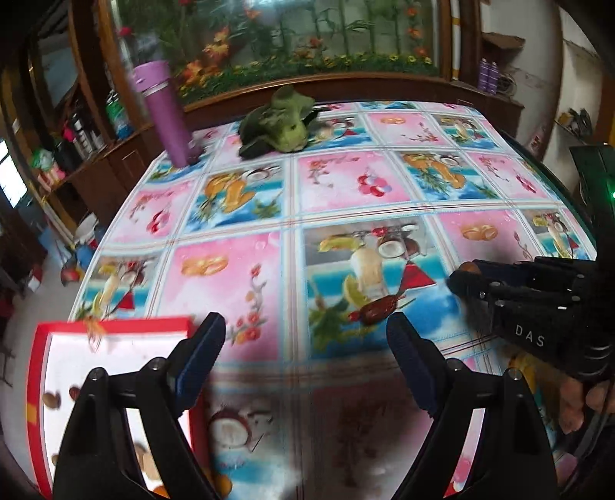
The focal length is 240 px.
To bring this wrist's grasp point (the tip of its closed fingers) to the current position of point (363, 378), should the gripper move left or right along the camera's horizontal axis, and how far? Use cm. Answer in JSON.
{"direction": "right", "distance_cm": 3.8}

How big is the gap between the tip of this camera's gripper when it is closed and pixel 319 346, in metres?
0.039

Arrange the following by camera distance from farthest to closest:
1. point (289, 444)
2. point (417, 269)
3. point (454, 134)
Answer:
point (454, 134) > point (417, 269) > point (289, 444)

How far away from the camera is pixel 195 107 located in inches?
35.14

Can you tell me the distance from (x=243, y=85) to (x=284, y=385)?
1.230 meters

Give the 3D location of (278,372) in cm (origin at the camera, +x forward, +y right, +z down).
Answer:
(14.5, -1.8, 8.0)

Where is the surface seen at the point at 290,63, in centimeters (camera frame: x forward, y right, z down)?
(87.9, -7.2, -93.1)

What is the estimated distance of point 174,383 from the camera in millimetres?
63

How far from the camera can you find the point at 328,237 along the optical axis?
0.705ft

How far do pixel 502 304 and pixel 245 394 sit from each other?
17.1 cm

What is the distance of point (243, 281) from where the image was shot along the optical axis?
0.643 ft

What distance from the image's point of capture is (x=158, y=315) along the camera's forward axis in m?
0.183

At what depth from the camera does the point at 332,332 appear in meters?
0.159

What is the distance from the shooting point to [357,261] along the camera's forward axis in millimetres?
195

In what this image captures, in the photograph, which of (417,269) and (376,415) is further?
(417,269)

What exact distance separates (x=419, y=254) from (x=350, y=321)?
0.287 ft

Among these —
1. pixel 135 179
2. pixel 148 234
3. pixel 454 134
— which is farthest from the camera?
pixel 135 179

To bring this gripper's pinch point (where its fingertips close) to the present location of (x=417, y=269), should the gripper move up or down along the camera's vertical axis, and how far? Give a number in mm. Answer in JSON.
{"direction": "up", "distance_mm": 22}

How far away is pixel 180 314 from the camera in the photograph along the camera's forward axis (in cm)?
18.2

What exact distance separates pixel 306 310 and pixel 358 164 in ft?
0.690

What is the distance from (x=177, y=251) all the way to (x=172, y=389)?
19.9 centimetres

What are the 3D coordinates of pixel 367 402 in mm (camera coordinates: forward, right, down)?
(124, 39, 94)

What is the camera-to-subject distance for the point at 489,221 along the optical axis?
202 mm

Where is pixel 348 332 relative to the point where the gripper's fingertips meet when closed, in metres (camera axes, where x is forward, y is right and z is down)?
(0.027, 0.030, 0.020)

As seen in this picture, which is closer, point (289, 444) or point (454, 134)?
point (289, 444)

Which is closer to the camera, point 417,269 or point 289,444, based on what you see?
point 289,444

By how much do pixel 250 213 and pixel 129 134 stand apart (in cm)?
125.7
